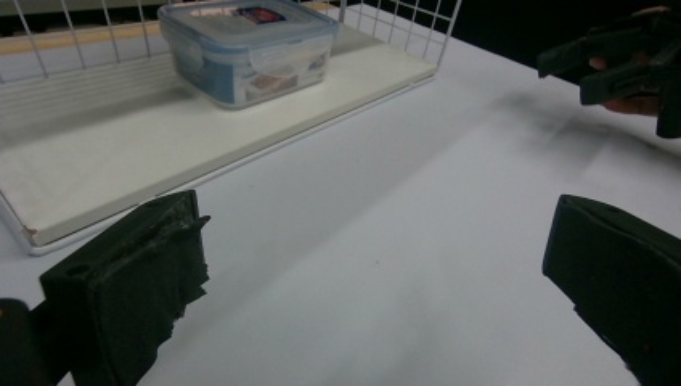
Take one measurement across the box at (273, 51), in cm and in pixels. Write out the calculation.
Real size ≈ 12.0 cm
Edge pixels: (174, 58), (330, 48)
Apparent size = √((330 - 174)² + (58 - 48)²) = 156 px
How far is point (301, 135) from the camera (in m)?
0.271
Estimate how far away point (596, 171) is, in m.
0.306
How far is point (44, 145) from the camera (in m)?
0.202
